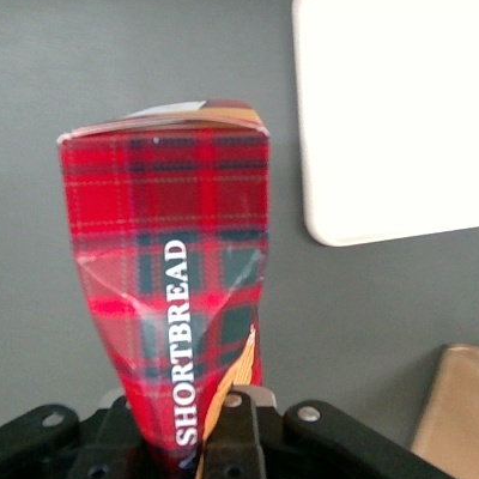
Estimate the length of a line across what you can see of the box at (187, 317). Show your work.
True span ~ 6.8 cm
Edges: (158, 107), (204, 440)
Span in the image = sqrt((204 - 158)**2 + (440 - 107)**2) = 336 px
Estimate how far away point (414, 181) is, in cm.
48.0
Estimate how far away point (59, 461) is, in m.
0.10
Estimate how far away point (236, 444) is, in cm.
9.3
